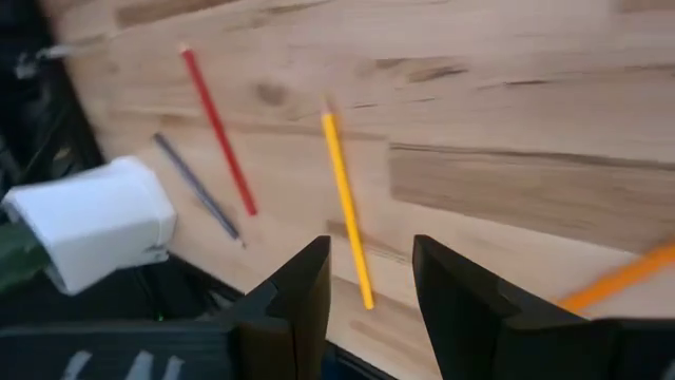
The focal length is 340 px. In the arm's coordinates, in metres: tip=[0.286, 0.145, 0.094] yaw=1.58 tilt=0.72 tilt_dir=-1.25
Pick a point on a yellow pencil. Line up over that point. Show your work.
Yellow pencil: pixel (345, 197)
Where the gripper would land: (491, 146)
Gap right in the picture ≈ -0.088 m
Gap up in the picture ≈ -0.062 m
Picture right, in the arm's axes = (cos(yaw), sin(yaw)) = (cos(1.58), sin(1.58)) = (-0.009, 1.000)
Picture up, in the arm's axes = (-sin(yaw), cos(yaw)) = (-1.000, -0.009)
Move = gap right × picture right + gap up × picture up = -0.088 × (-0.009, 1.000) + (-0.062) × (-1.000, -0.009) = (0.063, -0.087) m
New position = tip + move = (0.286, 0.145) + (0.063, -0.087) = (0.349, 0.058) m
Distance to move = √(0.063² + (-0.087)²) = 0.107 m
Already lined up (within 0.02 m)? 0.107 ≥ 0.02, so no
